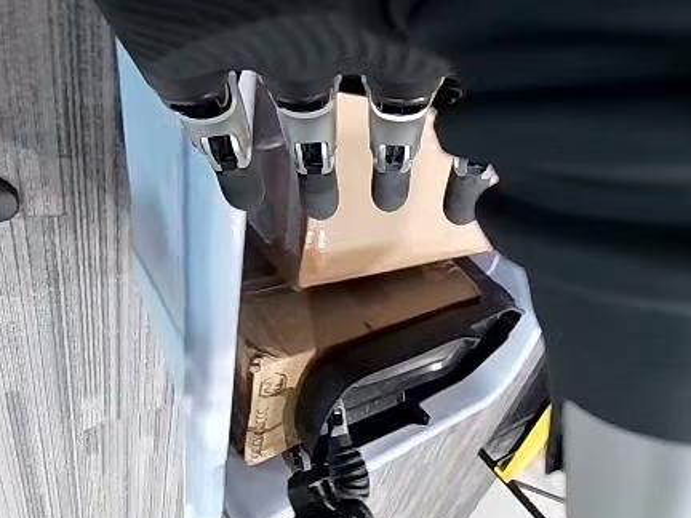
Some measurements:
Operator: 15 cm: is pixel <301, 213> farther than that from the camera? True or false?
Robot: true
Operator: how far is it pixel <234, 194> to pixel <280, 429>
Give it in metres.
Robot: 0.280 m
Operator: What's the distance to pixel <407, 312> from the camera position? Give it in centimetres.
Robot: 44.0 cm
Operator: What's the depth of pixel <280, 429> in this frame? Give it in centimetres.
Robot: 40.1 cm
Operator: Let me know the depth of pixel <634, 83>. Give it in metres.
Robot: 0.048 m
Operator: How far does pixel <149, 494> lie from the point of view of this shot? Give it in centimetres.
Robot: 108.5 cm
